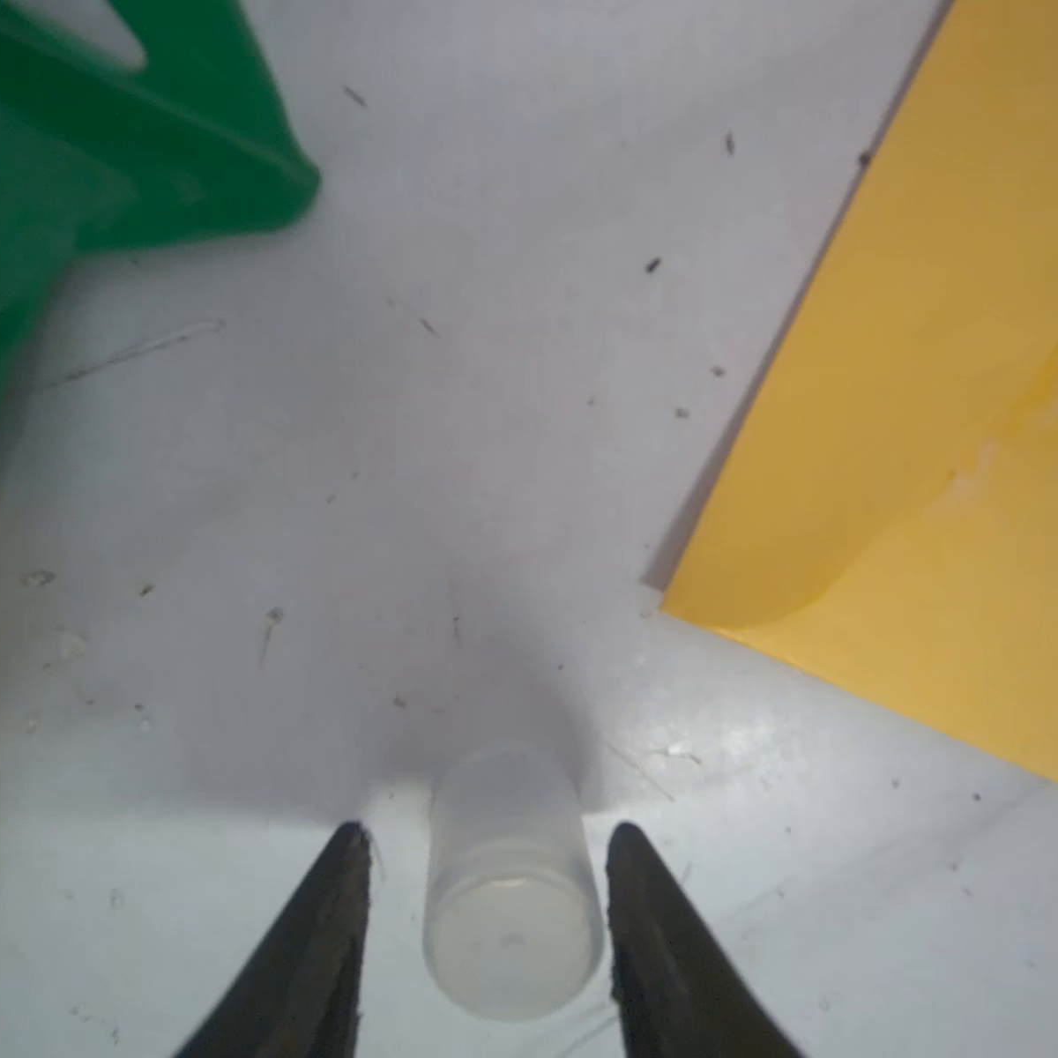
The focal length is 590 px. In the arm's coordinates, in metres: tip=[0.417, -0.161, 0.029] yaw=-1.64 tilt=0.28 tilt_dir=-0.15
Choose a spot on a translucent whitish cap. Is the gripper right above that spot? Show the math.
Translucent whitish cap: at (510, 901)
Going straight down, the gripper lands at: (495, 856)
Gap right in the image ≈ 0.003 m
Gap up in the image ≈ 0.005 m (as if seen from straight overhead; perspective puts the point's pixel below the landing spot)
Image right, in the arm's axes = (cos(yaw), sin(yaw)) = (cos(-1.64), sin(-1.64)) = (-0.069, -0.998)
Image up, in the arm's axes = (-sin(yaw), cos(yaw)) = (0.998, -0.069)
Move = gap right × image right + gap up × image up = 0.003 × (-0.069, -0.998) + 0.005 × (0.998, -0.069) = (0.005, -0.003) m
Target = tip + move = (0.417, -0.161) + (0.005, -0.003) = (0.422, -0.164) m
Distance to move = √(0.005² + (-0.003)²) = 0.006 m
Lined up (within 0.02 m)? 0.006 < 0.02, so yes
